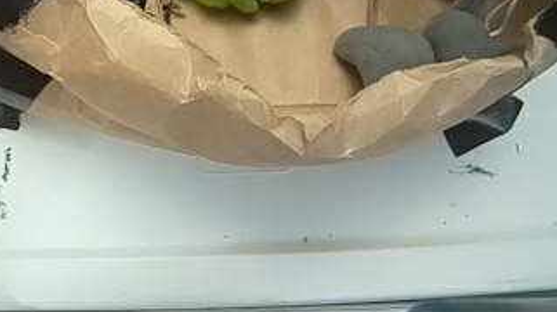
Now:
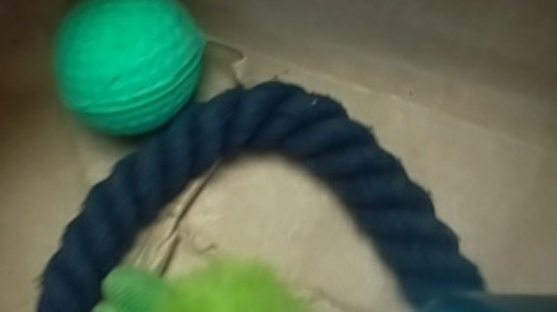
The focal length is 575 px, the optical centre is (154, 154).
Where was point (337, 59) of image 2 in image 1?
out of view
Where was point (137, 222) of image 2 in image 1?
out of view
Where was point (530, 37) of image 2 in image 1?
out of view
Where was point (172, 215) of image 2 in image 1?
out of view
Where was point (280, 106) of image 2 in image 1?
out of view
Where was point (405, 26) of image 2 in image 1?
out of view
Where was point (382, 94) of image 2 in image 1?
out of view
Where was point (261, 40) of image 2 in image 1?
out of view
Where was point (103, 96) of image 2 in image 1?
out of view
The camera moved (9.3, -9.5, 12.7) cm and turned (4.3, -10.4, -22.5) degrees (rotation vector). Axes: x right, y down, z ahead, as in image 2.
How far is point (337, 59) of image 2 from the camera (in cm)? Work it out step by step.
Match in image 1: out of view, so can't triangulate
Depth by eye ≈ 17.0 cm
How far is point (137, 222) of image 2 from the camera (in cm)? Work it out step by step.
Match in image 1: out of view, so can't triangulate
Depth by eye ≈ 15.4 cm
